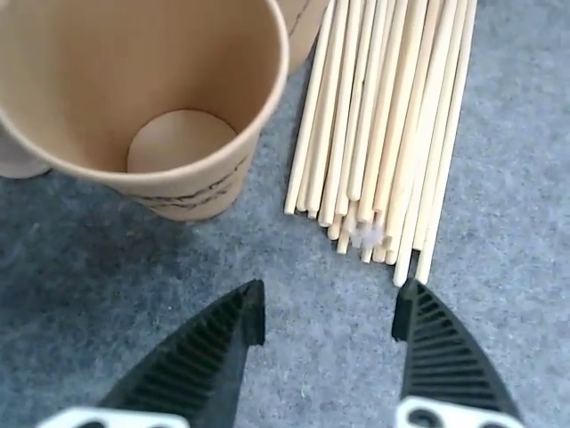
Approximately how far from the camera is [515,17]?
232mm

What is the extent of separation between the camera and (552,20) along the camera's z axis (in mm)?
235

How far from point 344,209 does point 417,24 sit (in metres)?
0.107

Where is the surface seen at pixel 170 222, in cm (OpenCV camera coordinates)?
(-5.6, 0.4, 17.8)

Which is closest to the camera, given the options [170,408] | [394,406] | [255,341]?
[170,408]

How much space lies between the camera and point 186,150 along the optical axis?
184 millimetres

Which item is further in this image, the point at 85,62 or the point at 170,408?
the point at 85,62

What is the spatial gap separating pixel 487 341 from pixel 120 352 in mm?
159

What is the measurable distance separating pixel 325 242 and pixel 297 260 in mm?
16

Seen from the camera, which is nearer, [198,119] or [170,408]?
[170,408]

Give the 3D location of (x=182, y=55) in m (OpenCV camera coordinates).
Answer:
(-0.041, -0.058, 0.147)

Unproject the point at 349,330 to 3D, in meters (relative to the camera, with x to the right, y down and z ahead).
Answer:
(0.023, 0.051, 0.176)

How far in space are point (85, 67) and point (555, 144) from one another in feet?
0.726

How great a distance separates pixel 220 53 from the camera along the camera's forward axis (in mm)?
140

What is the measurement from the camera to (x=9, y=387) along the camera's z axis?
0.506 feet

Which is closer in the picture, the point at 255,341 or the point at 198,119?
the point at 255,341

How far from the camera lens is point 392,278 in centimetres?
18.5

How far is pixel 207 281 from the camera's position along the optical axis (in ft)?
0.571

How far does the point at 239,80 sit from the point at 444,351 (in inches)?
4.42

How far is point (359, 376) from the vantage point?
0.172 metres

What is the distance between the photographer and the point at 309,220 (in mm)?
186

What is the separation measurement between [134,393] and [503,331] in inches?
6.51

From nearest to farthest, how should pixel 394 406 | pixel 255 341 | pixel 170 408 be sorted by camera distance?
pixel 170 408 < pixel 255 341 < pixel 394 406
